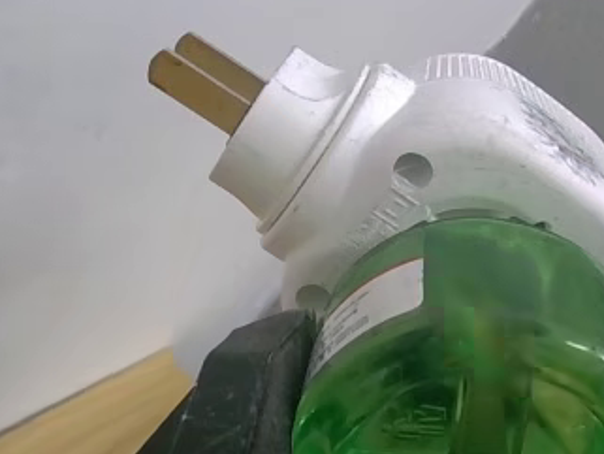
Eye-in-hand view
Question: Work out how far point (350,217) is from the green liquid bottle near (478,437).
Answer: 3.9 centimeters

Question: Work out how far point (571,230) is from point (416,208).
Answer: 2.1 centimeters

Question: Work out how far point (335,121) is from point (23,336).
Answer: 25.0 centimeters

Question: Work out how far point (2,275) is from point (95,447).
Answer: 18.0 centimeters

